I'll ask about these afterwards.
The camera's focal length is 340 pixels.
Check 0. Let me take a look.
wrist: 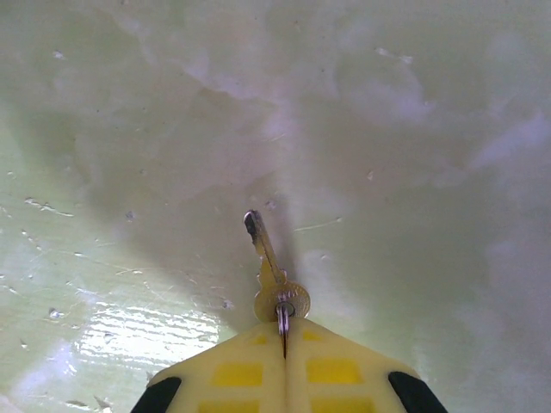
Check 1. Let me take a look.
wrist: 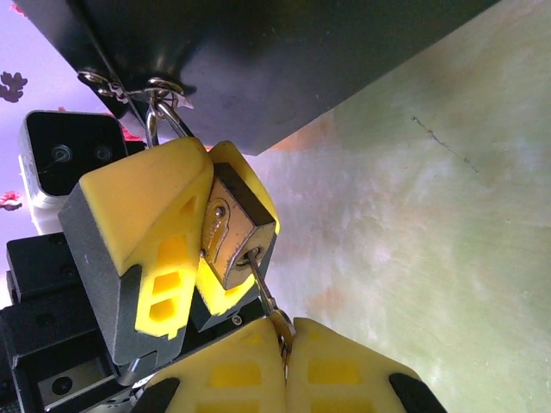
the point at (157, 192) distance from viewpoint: 9.0 cm
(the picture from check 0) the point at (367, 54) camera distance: 9.4 cm
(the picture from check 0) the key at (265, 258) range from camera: 9.6 cm
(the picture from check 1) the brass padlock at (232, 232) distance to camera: 9.0 cm
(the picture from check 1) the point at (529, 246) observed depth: 8.7 cm
